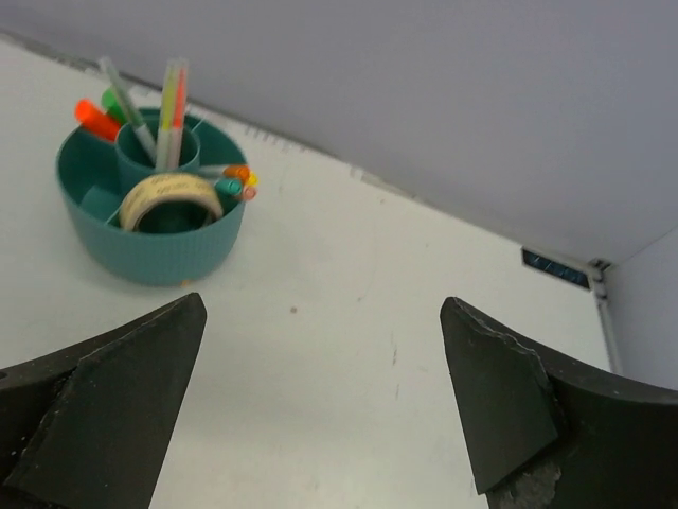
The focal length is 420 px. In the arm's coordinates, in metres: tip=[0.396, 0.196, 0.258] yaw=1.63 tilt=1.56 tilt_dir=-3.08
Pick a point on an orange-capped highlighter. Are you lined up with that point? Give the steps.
Orange-capped highlighter: at (95, 121)
Going straight down, the gripper lands at: (247, 460)
Offset right in the picture ~ -0.167 m
Offset up in the picture ~ 0.212 m
Picture right, in the arm's axes = (cos(yaw), sin(yaw)) = (cos(1.63), sin(1.63)) = (-0.059, 0.998)
Picture up, in the arm's axes = (-sin(yaw), cos(yaw)) = (-0.998, -0.059)
Move = offset right * picture right + offset up * picture up = -0.167 * (-0.059, 0.998) + 0.212 * (-0.998, -0.059) = (-0.202, -0.179) m
New position = tip + move = (0.396, 0.196) + (-0.202, -0.179) = (0.194, 0.017) m
Length of the move = sqrt((-0.202)**2 + (-0.179)**2) = 0.270 m
Lined up (within 0.02 m)? 0.270 >= 0.02, so no
